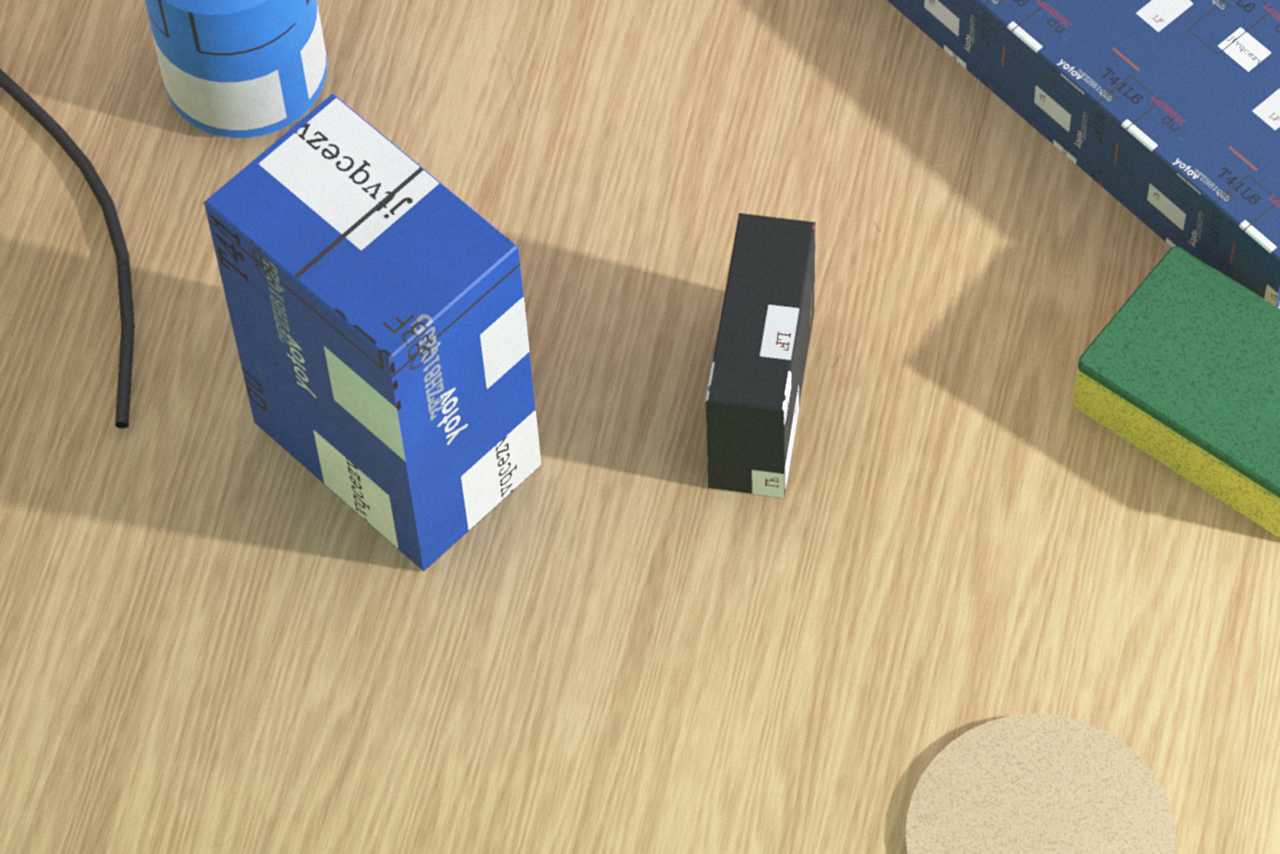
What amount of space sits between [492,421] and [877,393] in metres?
0.161

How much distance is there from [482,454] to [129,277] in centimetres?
18.0

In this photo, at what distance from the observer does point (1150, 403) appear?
1.506 metres

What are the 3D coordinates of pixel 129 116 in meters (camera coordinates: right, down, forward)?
(-0.203, -0.124, 1.622)

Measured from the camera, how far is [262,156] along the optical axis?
55.97 inches

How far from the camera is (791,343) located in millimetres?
1484

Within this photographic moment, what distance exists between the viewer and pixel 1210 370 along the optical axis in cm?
151.2

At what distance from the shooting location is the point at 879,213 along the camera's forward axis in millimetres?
1590

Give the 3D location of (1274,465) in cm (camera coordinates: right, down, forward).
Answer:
(23.2, 1.4, 149.2)

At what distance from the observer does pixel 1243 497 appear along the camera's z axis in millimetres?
1508

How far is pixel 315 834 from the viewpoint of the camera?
1.469m

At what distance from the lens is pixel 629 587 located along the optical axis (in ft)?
4.966

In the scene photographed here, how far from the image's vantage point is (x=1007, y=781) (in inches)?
57.75

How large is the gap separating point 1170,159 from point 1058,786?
0.246 m

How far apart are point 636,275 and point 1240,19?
252 millimetres

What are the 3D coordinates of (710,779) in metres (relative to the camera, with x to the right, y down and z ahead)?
(0.026, 0.128, 1.475)

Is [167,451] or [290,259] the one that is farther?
[167,451]

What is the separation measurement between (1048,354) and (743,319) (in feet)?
0.448

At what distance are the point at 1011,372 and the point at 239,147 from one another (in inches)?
12.56

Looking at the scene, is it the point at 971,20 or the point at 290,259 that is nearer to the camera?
the point at 290,259

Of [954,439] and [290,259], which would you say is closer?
[290,259]
